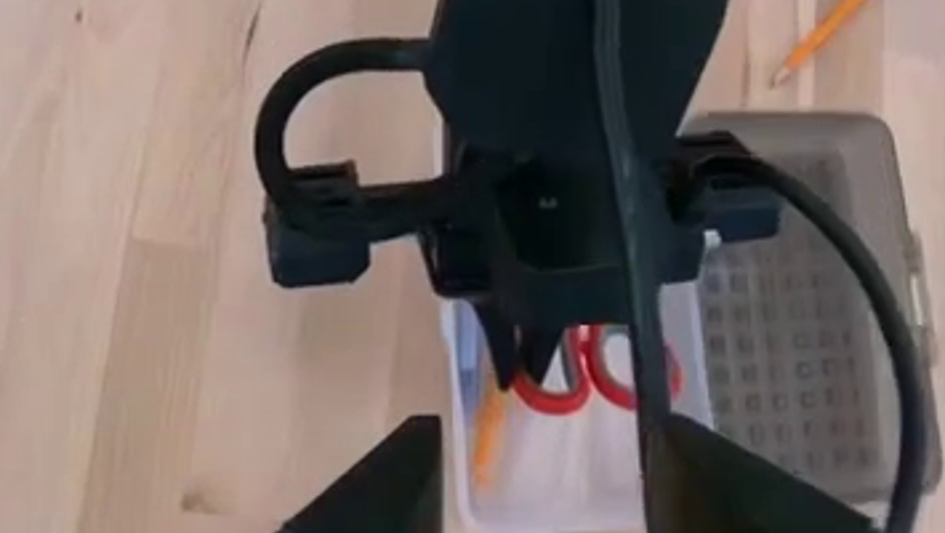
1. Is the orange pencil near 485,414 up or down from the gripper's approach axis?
down
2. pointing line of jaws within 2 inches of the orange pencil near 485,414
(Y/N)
N
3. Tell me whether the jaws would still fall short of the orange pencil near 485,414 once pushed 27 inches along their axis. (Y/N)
N
